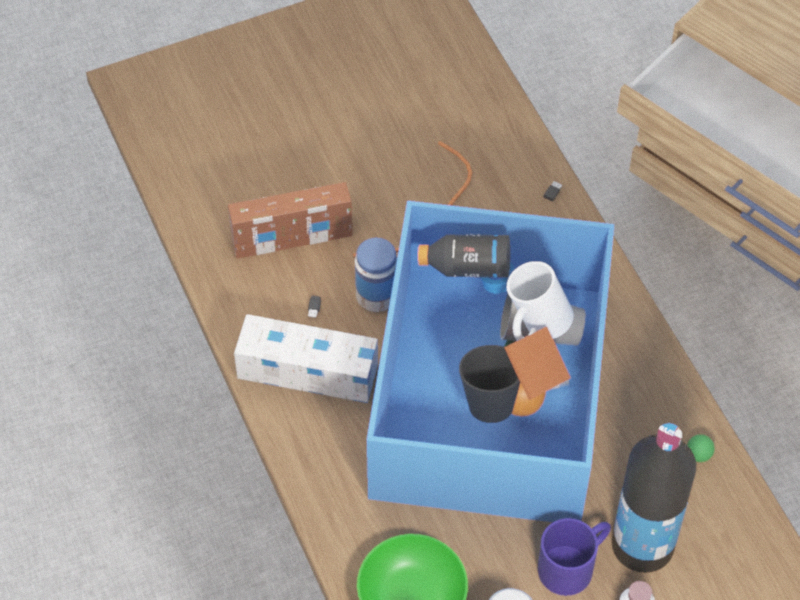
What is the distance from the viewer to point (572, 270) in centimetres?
288.1

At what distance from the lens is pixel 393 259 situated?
281.5 cm

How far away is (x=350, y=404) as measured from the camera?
281.4 centimetres

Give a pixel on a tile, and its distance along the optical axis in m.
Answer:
[537,363], 2.669 m

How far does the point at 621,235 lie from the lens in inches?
149.05

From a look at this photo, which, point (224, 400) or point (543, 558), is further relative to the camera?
point (224, 400)

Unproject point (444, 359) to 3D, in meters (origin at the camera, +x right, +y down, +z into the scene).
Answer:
(0.066, 0.088, 2.853)

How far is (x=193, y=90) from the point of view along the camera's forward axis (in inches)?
123.46

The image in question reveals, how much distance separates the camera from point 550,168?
305.1cm

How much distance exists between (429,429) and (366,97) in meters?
0.624

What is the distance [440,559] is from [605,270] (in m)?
0.469

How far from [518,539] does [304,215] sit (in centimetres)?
59.1

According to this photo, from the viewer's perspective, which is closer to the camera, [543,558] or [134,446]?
[543,558]

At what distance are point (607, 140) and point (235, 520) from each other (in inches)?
43.84

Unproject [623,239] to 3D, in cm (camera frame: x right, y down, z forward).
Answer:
(43.6, -11.8, 378.1)

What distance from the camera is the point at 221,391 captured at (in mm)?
3589

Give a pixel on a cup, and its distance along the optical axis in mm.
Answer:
(489,383), 2737 mm

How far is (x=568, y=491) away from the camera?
262.8cm

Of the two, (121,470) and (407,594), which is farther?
(121,470)
